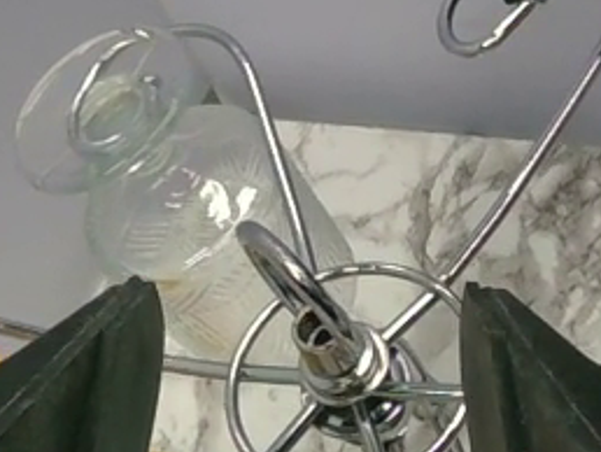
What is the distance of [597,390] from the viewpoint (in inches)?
3.80

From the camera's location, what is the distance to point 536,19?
0.583 m

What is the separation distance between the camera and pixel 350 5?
64.3 cm

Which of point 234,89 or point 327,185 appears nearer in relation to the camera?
point 327,185

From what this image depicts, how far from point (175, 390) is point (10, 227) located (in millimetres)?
156

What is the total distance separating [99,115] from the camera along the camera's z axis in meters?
0.248

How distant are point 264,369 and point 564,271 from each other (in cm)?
39.4

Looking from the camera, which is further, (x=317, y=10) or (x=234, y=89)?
(x=234, y=89)

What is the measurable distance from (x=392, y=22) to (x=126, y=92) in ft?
1.379

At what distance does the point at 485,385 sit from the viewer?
13.3 cm

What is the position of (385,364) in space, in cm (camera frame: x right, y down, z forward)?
(1.8, 2.9, 18.9)

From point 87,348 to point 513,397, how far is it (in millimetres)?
53

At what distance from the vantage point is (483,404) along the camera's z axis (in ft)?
0.445

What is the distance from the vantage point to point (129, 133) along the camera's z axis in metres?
0.240

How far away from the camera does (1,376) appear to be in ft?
0.344

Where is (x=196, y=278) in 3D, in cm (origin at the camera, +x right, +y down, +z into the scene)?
(-3.0, 1.5, 26.7)

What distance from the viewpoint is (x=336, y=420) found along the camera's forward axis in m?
0.196

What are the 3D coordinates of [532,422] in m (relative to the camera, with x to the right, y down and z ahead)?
(0.026, 0.022, 0.100)

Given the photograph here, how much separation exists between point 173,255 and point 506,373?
16.2cm

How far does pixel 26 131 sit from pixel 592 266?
0.401 metres
